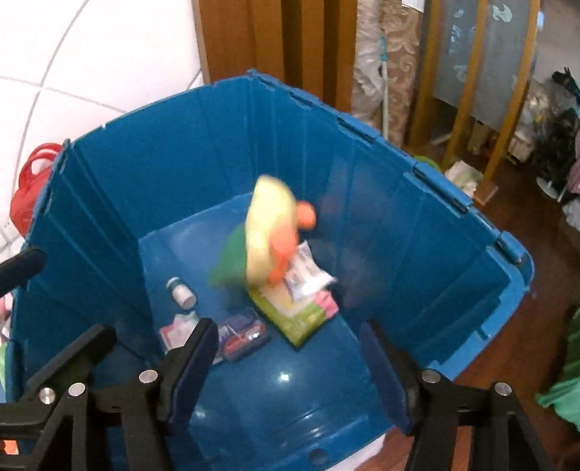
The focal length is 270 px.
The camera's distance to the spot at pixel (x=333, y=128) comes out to 30.2 cm.
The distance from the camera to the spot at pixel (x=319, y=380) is 37.1 cm.
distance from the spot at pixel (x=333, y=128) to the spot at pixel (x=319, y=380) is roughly 36.2 cm
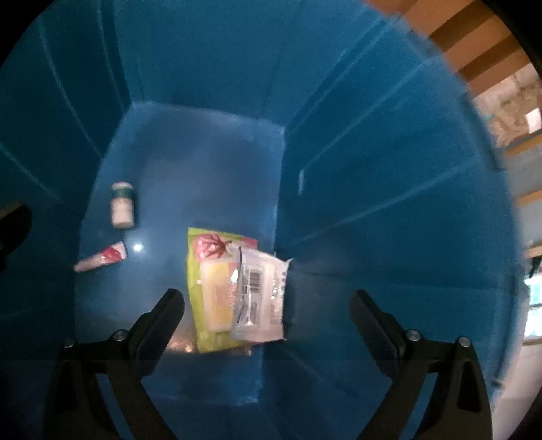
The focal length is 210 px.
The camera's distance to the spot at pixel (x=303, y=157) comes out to 28.0 cm.
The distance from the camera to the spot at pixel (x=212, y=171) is 32.1 cm.
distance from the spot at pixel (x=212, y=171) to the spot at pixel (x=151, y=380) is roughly 35.4 cm
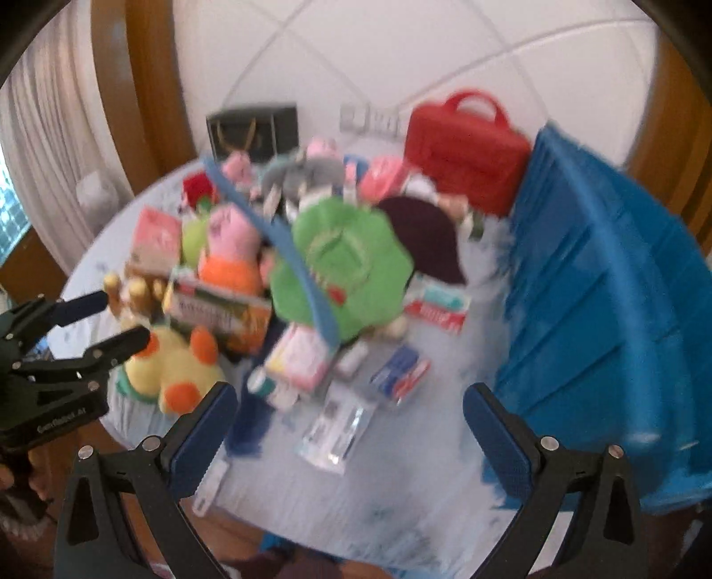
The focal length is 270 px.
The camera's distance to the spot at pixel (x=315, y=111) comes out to 65.4 cm.
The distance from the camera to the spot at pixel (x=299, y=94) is 61.8 cm.
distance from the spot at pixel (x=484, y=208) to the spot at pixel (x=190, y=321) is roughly 62.3 cm
